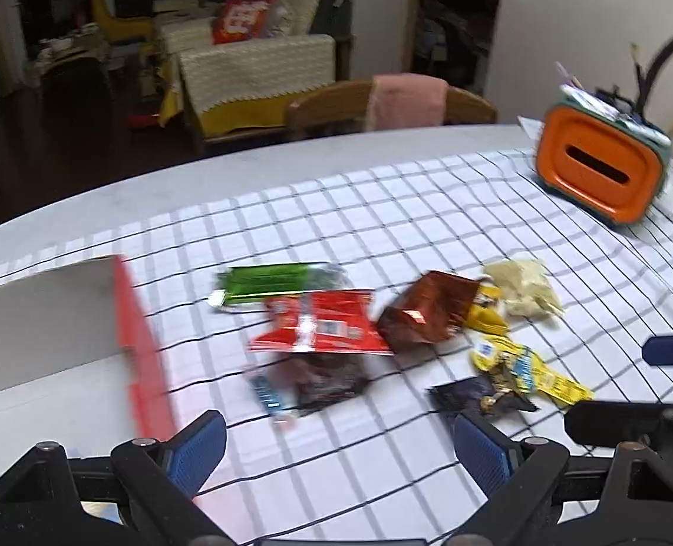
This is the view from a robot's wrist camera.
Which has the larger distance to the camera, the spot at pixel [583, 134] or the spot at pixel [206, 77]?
That would be the spot at pixel [206, 77].
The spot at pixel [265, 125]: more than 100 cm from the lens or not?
yes
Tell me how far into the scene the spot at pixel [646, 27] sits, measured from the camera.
69.7 cm, roughly.
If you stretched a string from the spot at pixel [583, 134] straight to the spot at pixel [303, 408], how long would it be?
Straight line: 50.5 cm.
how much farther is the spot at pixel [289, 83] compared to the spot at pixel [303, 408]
157.4 cm, approximately.
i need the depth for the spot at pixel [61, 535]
Roughly 5.2 cm from the viewpoint.
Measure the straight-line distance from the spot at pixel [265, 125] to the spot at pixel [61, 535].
Best guess: 212.0 cm.
